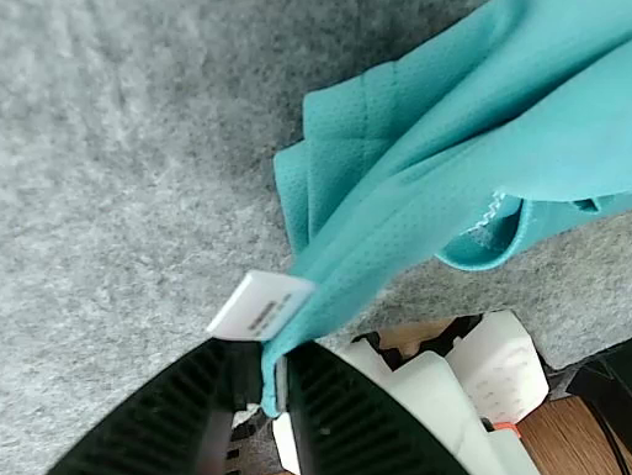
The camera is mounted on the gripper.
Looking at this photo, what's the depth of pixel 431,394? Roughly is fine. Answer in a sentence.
I'd say 17 cm.
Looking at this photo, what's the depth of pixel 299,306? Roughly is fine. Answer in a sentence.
I'd say 12 cm.
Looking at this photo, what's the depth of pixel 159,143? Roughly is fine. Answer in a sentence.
I'd say 12 cm.
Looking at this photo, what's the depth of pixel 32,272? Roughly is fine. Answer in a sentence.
I'd say 14 cm.
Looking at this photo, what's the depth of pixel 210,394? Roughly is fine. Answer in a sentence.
I'd say 10 cm.
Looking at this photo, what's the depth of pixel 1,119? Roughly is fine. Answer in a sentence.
I'd say 11 cm.
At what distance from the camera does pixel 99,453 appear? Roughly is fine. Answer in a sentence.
The camera is 9 cm from pixel 99,453.
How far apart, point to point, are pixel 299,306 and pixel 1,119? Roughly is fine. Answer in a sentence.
It's about 7 cm.
